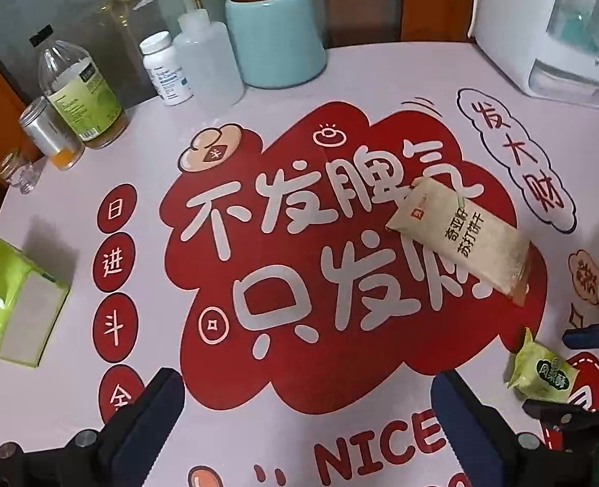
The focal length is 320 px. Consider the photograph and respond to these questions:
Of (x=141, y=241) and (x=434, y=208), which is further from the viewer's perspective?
(x=141, y=241)

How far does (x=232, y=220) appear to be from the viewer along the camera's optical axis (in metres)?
0.280

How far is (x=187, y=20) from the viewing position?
0.869 feet

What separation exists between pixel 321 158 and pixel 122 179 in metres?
0.228

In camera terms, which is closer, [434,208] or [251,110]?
[434,208]

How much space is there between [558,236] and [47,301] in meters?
0.505

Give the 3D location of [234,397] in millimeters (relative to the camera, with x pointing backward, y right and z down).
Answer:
(-209, -48, 110)

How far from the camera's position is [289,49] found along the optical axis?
12.59 inches

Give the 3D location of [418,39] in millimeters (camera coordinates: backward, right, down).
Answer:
(-433, 194, -349)

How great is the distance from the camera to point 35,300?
225 mm

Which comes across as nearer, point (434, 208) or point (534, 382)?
point (534, 382)

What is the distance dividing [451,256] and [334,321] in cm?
10.5

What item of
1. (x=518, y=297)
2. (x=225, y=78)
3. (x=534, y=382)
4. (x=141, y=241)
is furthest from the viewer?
(x=225, y=78)

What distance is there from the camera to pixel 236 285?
0.250m

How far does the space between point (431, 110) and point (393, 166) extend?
4.36 inches

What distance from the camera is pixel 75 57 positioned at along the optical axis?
0.271m

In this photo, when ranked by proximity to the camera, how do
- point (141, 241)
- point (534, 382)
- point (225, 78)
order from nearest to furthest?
1. point (534, 382)
2. point (141, 241)
3. point (225, 78)

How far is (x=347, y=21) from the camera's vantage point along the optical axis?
0.423 metres

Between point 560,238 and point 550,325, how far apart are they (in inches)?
3.70

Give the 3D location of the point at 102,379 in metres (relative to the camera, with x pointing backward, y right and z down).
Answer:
(-0.223, -0.173, 0.113)

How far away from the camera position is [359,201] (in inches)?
10.85

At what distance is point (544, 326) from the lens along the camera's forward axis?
0.668 ft

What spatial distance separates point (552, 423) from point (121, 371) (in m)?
0.326
